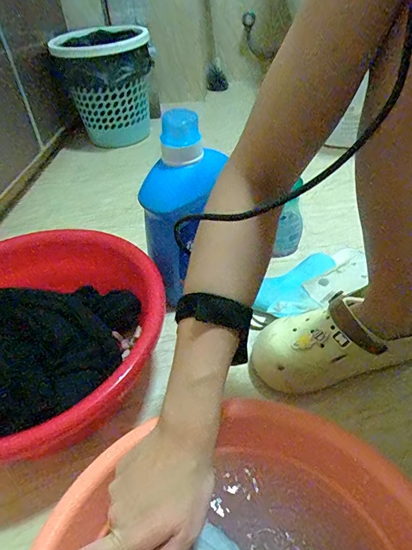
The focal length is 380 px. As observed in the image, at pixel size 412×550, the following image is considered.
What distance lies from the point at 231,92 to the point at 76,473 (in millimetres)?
1350

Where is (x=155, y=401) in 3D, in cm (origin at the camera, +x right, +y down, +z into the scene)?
(-6.9, 17.5, 52.5)

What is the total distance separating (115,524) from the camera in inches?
11.34

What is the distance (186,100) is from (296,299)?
981 mm

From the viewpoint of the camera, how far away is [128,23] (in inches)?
42.56

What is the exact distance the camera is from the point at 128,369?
423 millimetres

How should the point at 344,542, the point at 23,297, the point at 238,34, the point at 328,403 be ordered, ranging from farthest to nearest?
the point at 238,34 > the point at 23,297 > the point at 328,403 > the point at 344,542

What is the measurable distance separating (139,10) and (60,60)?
1.058ft

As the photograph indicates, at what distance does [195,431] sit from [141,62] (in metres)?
1.004

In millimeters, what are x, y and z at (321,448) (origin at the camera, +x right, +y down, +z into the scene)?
(139, 208, 457)

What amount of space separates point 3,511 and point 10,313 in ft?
0.811

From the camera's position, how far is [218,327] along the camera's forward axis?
310 millimetres

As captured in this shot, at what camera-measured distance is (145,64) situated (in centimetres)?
103.7

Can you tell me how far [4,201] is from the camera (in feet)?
2.768

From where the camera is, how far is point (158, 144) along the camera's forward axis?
117.8cm

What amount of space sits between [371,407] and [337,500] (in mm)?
143

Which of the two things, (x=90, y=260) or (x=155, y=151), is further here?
(x=155, y=151)

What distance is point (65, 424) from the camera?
0.387 meters

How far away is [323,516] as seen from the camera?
0.390 meters

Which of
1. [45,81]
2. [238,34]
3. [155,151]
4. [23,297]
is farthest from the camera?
[238,34]

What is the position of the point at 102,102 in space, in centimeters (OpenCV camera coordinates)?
(-26.9, -44.6, 98.6)

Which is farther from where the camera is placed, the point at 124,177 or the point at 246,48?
the point at 246,48

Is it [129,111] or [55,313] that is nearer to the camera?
[55,313]
